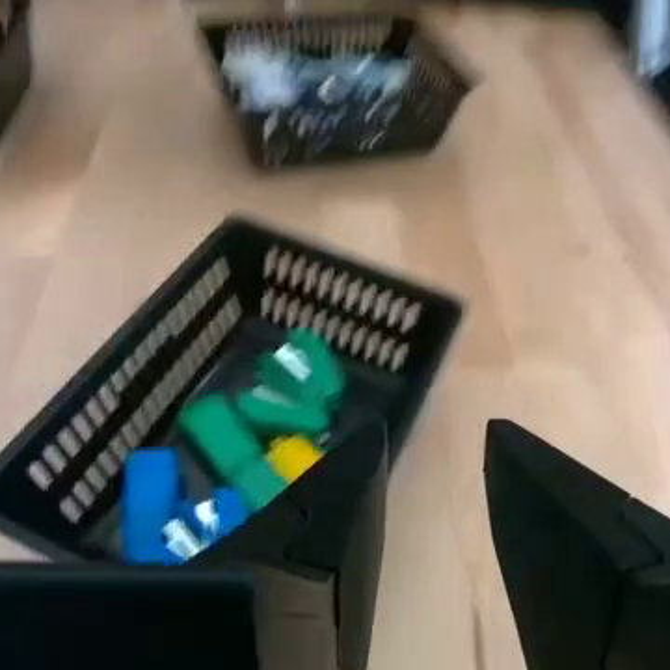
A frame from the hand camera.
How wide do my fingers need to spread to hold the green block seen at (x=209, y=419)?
0.019 metres

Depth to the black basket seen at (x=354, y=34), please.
0.425 metres

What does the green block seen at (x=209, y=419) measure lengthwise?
0.034 metres

